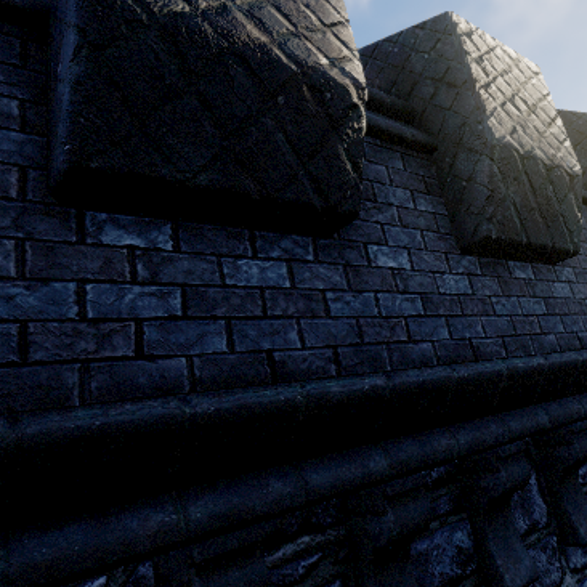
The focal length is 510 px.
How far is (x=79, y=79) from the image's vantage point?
1874 mm

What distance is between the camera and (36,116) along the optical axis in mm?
2152

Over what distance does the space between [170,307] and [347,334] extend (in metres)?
0.91

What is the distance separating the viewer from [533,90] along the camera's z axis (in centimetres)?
400

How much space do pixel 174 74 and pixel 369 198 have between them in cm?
146

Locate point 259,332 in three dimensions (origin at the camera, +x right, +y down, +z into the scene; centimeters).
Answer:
(-14, 17, 237)

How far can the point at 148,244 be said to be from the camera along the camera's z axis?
2.23 m

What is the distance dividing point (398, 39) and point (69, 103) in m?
3.03

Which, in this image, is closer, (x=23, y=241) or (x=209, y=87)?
(x=23, y=241)

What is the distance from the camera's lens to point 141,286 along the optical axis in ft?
7.07

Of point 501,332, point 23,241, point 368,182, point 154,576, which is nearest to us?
point 23,241

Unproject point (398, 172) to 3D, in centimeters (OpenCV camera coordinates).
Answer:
(73, -83, 339)

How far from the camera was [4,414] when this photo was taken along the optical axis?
1781 mm

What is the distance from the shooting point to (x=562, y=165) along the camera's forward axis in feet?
12.5

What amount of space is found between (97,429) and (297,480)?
89 cm

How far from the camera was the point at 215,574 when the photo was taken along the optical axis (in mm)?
2081

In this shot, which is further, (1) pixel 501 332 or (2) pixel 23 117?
(1) pixel 501 332

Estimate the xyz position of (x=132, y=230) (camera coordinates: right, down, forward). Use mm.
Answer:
(-638, -268, 2209)

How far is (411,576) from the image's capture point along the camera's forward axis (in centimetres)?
281

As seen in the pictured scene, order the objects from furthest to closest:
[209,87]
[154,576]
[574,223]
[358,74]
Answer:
[574,223], [358,74], [154,576], [209,87]

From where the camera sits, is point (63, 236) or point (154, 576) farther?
point (154, 576)

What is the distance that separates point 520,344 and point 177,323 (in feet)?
8.15

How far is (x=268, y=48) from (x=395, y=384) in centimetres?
173
